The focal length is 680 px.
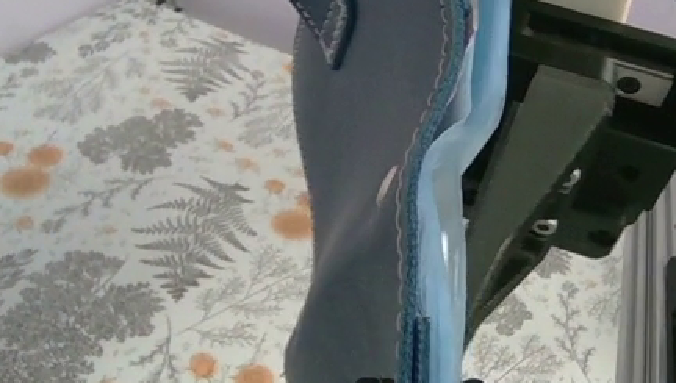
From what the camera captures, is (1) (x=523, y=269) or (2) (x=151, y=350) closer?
(1) (x=523, y=269)

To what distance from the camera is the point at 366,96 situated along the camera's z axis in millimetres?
114

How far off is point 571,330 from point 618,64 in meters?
0.480

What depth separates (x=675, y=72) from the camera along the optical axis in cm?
16.7

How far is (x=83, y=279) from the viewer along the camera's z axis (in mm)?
555

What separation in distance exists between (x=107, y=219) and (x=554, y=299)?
0.410m

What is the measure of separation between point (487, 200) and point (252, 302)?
437 millimetres

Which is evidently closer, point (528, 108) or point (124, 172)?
point (528, 108)

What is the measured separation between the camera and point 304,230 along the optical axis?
0.642 meters

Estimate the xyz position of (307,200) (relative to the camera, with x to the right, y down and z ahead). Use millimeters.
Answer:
(-28, 9, 673)

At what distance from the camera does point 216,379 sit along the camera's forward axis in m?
0.504

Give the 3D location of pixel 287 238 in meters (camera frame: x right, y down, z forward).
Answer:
(-0.044, 0.042, 0.628)

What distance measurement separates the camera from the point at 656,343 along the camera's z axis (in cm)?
60.1

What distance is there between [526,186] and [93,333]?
442 millimetres

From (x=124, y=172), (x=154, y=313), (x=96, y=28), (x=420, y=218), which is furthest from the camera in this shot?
(x=96, y=28)

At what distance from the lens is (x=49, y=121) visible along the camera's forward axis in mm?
699

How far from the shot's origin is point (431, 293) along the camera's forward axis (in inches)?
2.99

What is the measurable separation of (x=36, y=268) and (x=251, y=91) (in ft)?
1.105

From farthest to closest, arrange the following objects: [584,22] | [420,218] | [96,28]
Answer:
1. [96,28]
2. [584,22]
3. [420,218]

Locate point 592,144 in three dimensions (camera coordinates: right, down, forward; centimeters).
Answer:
(6.1, -1.1, 15.6)

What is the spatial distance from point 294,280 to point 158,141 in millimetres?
224

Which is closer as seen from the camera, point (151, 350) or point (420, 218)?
point (420, 218)

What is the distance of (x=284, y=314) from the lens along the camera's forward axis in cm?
55.8
